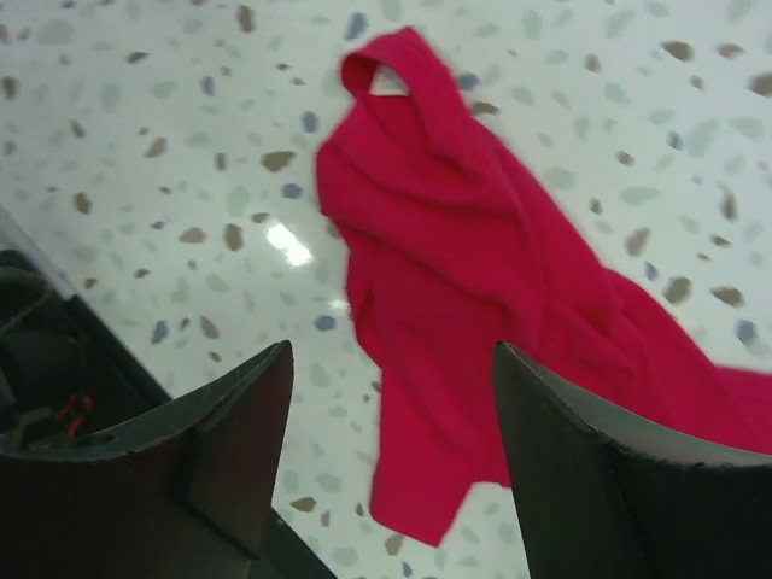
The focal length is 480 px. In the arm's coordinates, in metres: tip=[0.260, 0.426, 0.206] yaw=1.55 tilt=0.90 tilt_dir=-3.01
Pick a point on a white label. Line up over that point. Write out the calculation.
White label: pixel (387, 83)
Spot straight below the gripper: (437, 326)
Offset right in the picture ≈ -0.030 m
Offset up in the picture ≈ 0.153 m
Picture right, in the arm's axes = (cos(yaw), sin(yaw)) = (cos(1.55), sin(1.55)) = (0.021, 1.000)
Picture up, in the arm's axes = (-sin(yaw), cos(yaw)) = (-1.000, 0.021)
Move = offset right * picture right + offset up * picture up = -0.030 * (0.021, 1.000) + 0.153 * (-1.000, 0.021) = (-0.154, -0.027) m
New position = tip + move = (0.260, 0.426) + (-0.154, -0.027) = (0.106, 0.399) m
Length of the move = sqrt((-0.154)^2 + (-0.027)^2) = 0.156 m
Lined up already (within 0.02 m)? 0.156 >= 0.02, so no
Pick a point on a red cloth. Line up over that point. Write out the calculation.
Red cloth: pixel (467, 259)
Spot straight below the gripper: (437, 326)
Offset right in the picture ≈ 0.019 m
Offset up in the picture ≈ 0.040 m
Picture right, in the arm's axes = (cos(yaw), sin(yaw)) = (cos(1.55), sin(1.55)) = (0.021, 1.000)
Picture up, in the arm's axes = (-sin(yaw), cos(yaw)) = (-1.000, 0.021)
Move = offset right * picture right + offset up * picture up = 0.019 * (0.021, 1.000) + 0.040 * (-1.000, 0.021) = (-0.040, 0.020) m
New position = tip + move = (0.260, 0.426) + (-0.040, 0.020) = (0.220, 0.446) m
Length of the move = sqrt((-0.040)^2 + 0.020^2) = 0.045 m
Lined up already (within 0.02 m)? 0.045 >= 0.02, so no
